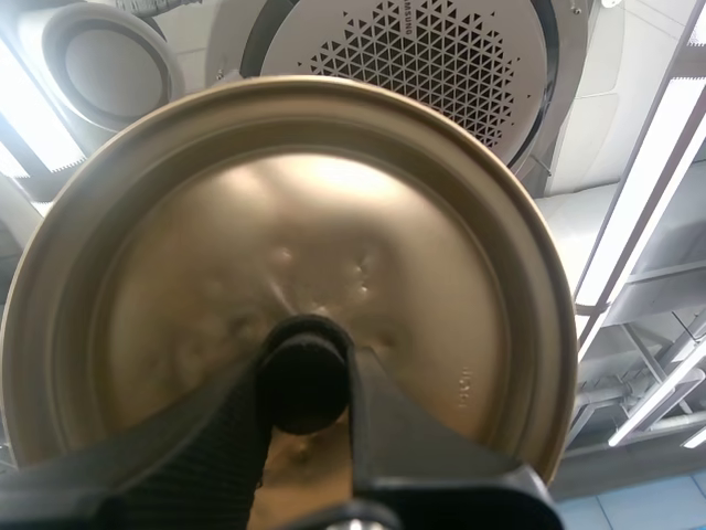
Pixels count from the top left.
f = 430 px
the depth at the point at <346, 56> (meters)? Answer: 1.056 meters.
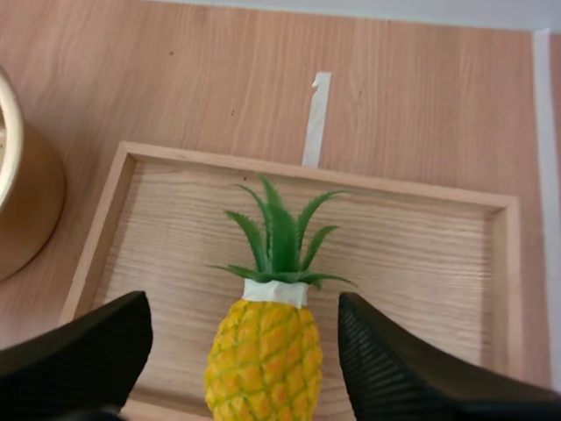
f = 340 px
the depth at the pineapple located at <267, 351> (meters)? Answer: 0.151 meters.
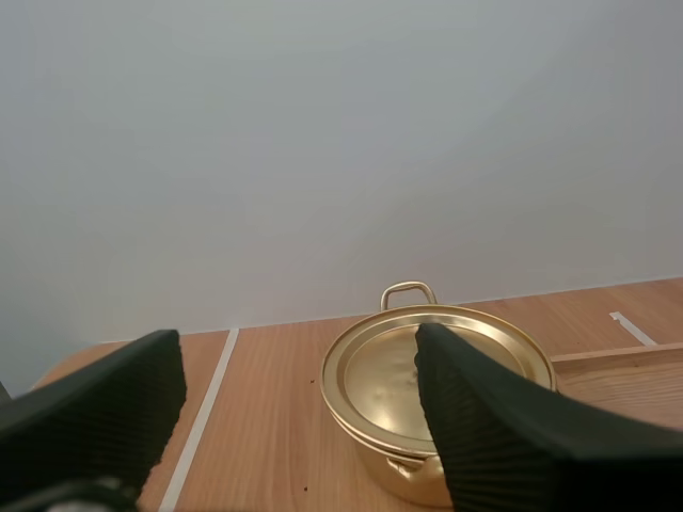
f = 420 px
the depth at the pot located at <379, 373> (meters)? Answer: 0.310 meters.
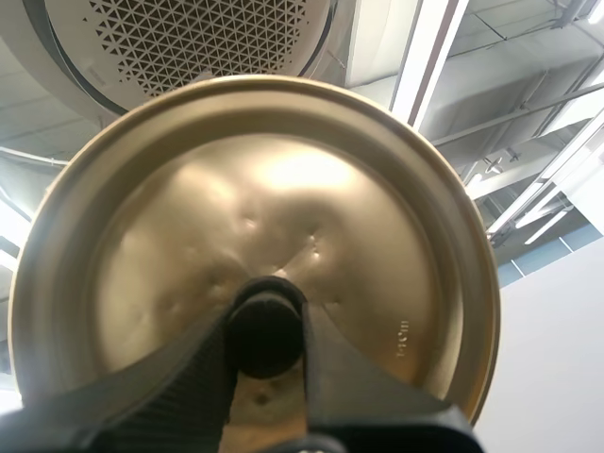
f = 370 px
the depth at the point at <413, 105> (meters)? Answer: 2.000 meters.
